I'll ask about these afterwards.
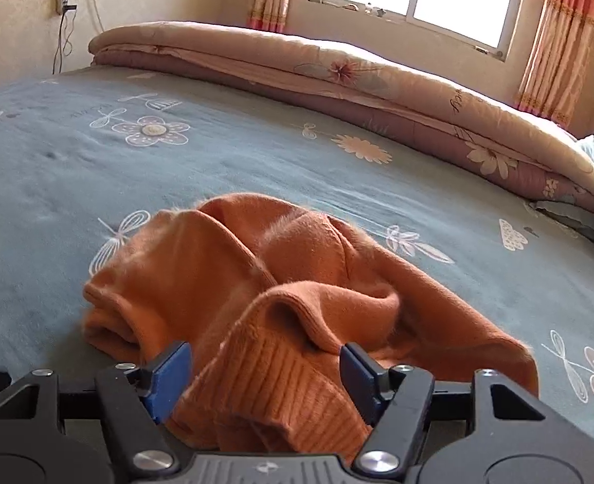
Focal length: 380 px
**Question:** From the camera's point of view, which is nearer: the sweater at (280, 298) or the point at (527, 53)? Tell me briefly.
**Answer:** I'd say the sweater at (280, 298).

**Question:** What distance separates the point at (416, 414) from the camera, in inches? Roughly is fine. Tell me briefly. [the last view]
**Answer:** I'd estimate 3 inches.

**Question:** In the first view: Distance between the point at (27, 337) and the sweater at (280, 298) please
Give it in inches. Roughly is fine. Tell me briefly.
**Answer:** Straight line: 10 inches.

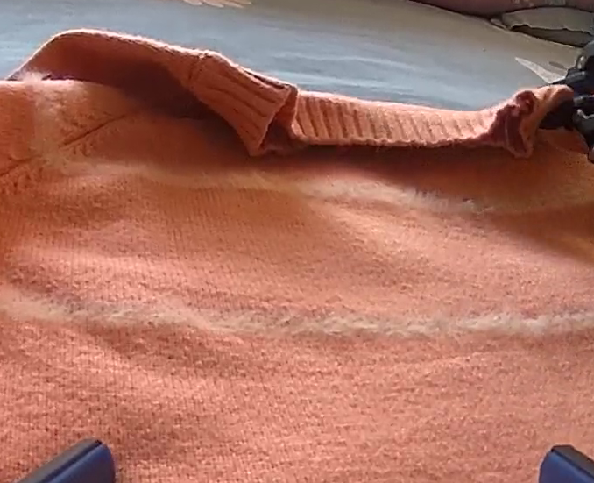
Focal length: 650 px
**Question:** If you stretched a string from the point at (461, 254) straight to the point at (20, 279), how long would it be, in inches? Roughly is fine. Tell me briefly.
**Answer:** Straight line: 7 inches.

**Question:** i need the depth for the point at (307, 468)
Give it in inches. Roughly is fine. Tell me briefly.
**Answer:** 6 inches from the camera.

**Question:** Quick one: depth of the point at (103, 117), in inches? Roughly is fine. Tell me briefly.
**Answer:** Roughly 11 inches.

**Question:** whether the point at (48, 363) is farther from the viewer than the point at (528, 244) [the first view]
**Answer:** No

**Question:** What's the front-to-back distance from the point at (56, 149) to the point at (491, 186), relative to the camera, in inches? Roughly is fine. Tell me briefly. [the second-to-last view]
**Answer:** The point at (491, 186) is farther by 14 inches.

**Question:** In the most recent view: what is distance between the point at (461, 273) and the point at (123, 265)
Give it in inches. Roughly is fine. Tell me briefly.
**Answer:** approx 5 inches

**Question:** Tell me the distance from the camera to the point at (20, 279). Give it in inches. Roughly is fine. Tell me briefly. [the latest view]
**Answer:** Close to 8 inches.

